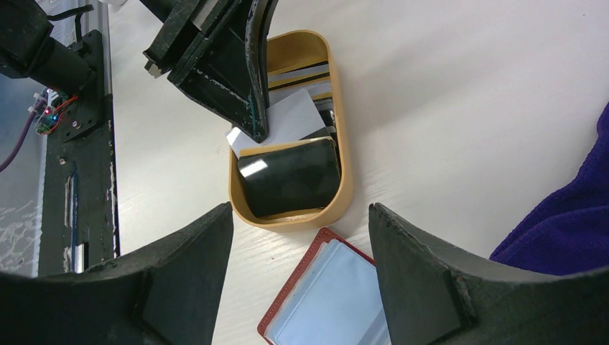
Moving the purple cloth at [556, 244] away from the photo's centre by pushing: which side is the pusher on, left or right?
left

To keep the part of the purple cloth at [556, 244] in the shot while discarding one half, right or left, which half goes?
left

